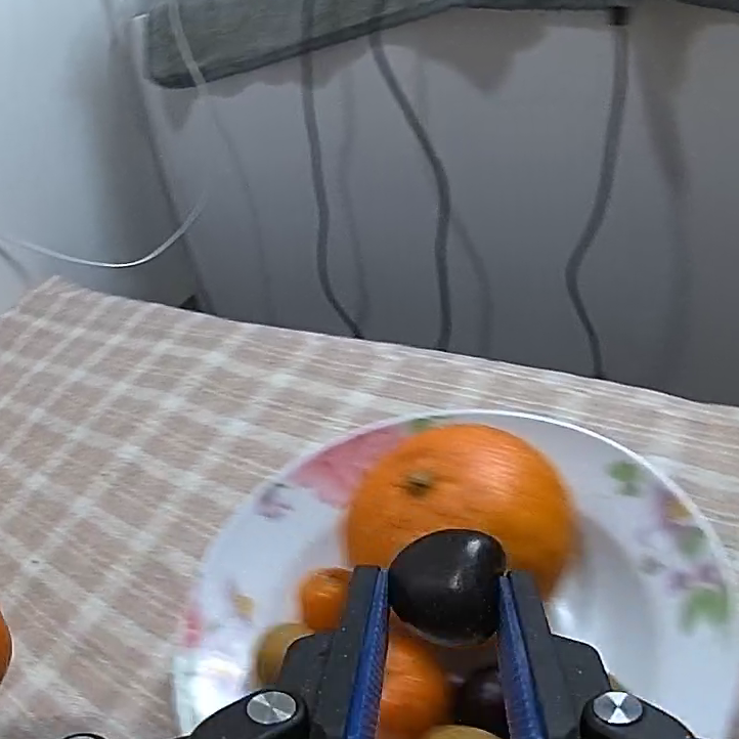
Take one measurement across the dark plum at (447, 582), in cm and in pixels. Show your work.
True span ≈ 2.3 cm
Endpoints: (447, 530), (447, 645)
Span in pixels = 645 − 530 = 115 px
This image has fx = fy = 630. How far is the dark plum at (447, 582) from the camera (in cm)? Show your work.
Depth = focal length × true span / span in pixels = 630 × 2.3 / 115 = 12.6 cm
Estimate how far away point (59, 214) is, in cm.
47.3
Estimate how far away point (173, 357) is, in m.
0.35
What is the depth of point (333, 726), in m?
0.07
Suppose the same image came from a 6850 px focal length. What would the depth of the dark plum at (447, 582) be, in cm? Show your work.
Depth = focal length × true span / span in pixels = 6850 × 2.3 / 115 = 137.0 cm
